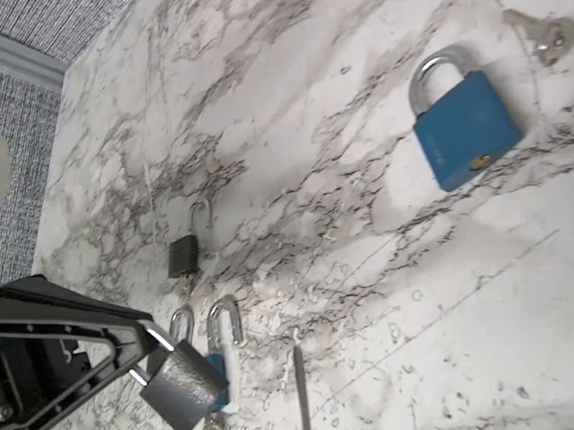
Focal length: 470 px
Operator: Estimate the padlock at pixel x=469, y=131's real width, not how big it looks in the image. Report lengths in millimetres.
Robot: Roughly 43 mm
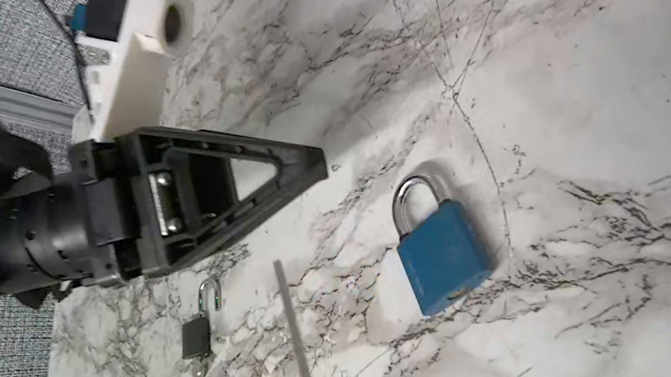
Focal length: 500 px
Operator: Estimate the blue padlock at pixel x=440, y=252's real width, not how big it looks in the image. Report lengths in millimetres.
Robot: Roughly 42 mm
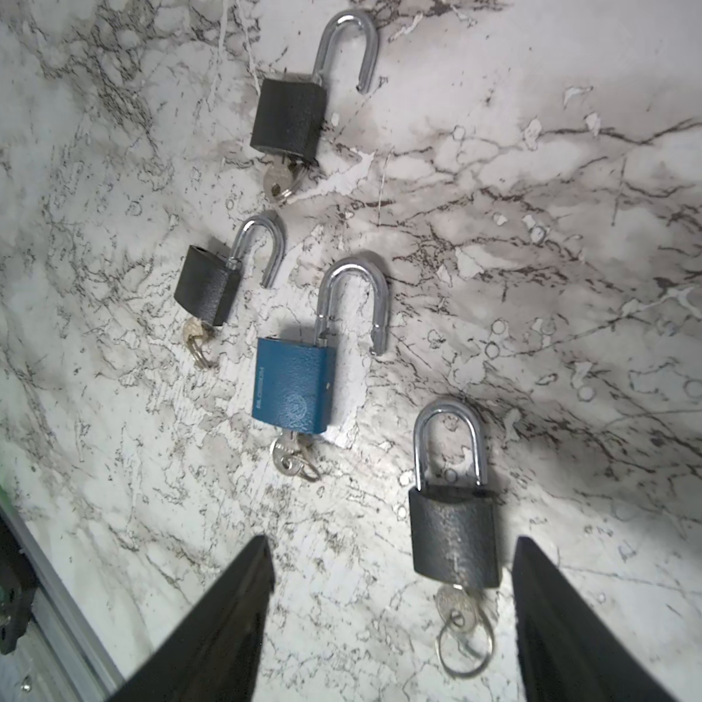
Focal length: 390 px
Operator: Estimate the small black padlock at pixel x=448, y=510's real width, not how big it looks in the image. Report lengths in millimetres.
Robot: Roughly 29 mm
